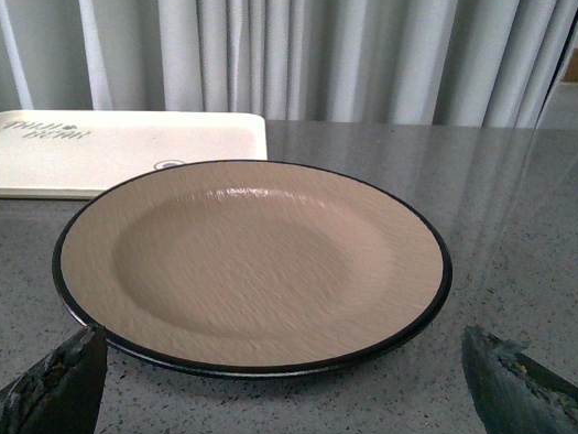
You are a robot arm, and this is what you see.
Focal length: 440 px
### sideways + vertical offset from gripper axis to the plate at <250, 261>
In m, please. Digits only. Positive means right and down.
[-0.001, 0.089]

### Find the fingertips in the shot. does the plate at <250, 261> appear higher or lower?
higher

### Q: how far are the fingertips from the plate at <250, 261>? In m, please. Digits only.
0.193

